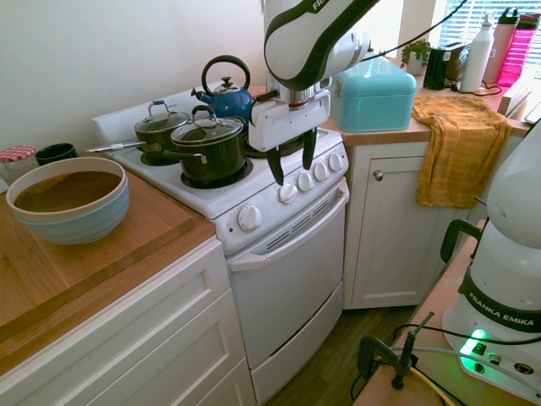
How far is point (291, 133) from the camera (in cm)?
64.3
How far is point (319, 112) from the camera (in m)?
0.68
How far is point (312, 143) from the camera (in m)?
0.71
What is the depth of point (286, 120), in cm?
62.2
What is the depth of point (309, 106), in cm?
65.5
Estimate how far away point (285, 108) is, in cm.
60.7
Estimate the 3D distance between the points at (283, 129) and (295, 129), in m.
0.03
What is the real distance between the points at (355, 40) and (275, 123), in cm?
19.2
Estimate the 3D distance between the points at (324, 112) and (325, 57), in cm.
25.7
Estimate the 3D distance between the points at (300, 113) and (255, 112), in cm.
10.6
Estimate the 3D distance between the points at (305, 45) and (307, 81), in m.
0.05
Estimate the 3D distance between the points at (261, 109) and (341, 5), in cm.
23.0
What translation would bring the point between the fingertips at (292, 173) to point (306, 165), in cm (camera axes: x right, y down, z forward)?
3.1, -2.0, 1.7
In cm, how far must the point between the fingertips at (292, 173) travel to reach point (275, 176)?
5.1
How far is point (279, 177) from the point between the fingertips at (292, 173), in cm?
5.4
